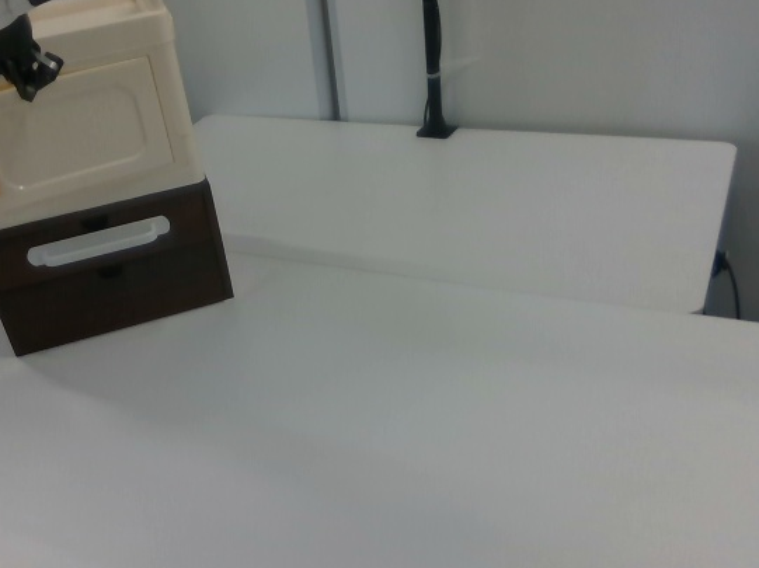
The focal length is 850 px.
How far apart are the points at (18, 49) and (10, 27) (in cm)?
3.8
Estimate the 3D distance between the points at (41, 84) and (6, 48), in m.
0.088
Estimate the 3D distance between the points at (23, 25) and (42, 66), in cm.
6.6
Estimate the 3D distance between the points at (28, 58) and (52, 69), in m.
0.030
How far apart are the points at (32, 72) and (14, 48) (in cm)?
9.2
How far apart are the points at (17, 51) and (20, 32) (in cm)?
2.3
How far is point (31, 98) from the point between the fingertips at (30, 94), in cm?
1.0
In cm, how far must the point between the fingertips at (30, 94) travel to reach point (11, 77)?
5.5
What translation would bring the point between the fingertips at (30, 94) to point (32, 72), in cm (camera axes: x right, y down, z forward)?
2.0, -1.5, -4.9
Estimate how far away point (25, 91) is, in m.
1.076
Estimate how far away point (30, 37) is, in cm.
97.8
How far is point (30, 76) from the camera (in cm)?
105.3
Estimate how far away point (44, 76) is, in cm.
101.8
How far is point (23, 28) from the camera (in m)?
0.955
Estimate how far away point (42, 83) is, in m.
1.036
